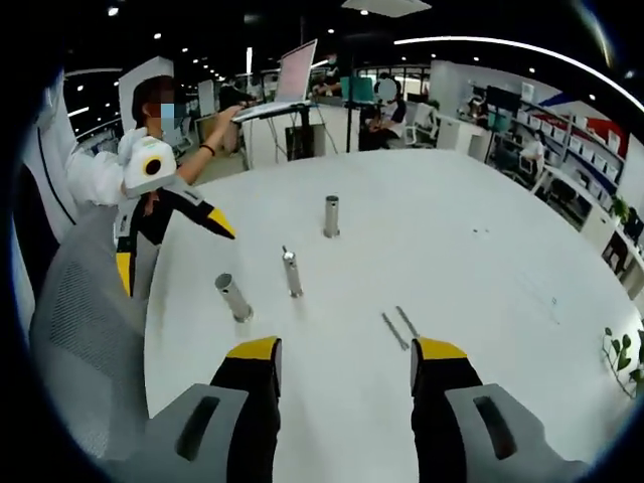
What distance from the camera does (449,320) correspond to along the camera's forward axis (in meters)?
0.220

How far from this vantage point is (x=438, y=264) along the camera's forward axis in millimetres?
291

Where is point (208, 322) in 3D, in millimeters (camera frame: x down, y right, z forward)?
(93, -153, 214)

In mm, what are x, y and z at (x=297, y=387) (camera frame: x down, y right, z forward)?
(135, -36, 168)

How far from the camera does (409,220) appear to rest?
0.373m

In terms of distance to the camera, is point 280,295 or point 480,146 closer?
point 280,295

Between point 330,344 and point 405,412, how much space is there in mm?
105

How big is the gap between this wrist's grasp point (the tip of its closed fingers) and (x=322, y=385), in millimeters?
86

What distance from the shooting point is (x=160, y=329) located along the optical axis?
0.194 m

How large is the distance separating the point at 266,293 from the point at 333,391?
0.144m

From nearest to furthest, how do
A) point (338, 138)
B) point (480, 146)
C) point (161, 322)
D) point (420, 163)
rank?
point (161, 322), point (420, 163), point (338, 138), point (480, 146)

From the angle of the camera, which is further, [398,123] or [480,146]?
[480,146]

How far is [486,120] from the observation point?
2.552m

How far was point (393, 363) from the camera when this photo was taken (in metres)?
0.187

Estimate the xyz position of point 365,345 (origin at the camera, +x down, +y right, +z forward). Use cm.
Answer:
(10.4, 3.2, 20.3)

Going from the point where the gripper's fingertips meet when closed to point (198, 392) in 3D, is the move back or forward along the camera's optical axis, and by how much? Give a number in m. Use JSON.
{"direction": "back", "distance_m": 0.076}

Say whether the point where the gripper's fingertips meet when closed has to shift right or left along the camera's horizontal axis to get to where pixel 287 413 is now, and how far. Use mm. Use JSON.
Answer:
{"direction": "left", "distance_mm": 48}

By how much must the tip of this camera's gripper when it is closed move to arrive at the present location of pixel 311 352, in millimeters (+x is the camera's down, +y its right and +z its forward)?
(47, -28, 72)

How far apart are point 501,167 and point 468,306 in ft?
13.036

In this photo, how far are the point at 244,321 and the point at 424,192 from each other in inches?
17.88

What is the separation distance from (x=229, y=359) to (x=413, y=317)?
207mm

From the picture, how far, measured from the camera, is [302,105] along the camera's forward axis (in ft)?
1.886

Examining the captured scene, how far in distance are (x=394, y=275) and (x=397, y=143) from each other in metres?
2.337

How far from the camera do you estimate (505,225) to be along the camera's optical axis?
0.377 m

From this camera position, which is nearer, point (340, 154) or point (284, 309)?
point (284, 309)

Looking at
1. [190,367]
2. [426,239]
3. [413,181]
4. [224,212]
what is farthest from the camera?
[413,181]

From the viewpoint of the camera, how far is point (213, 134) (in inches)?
21.75
